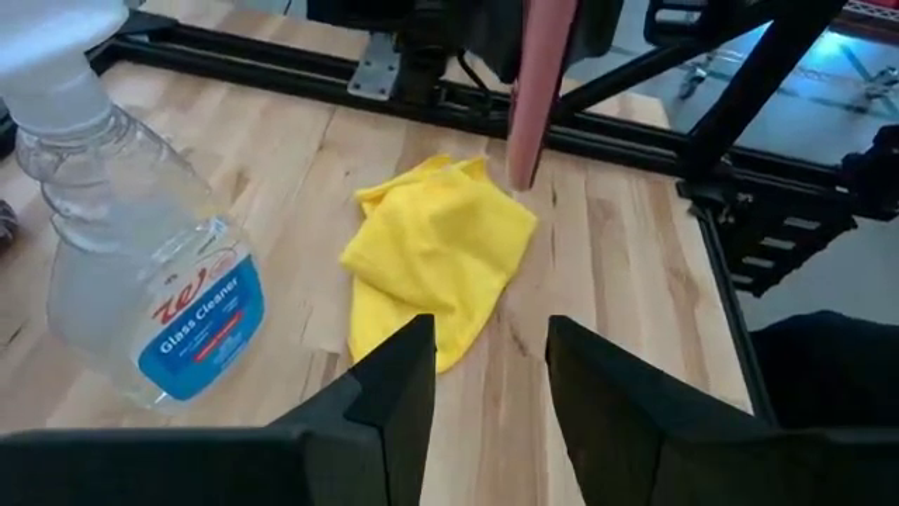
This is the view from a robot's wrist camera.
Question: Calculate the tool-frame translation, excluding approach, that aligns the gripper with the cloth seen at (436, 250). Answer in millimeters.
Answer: Move 26 millimeters left and 73 millimeters down.

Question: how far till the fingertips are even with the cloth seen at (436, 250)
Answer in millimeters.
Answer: Looks like 274 millimeters.

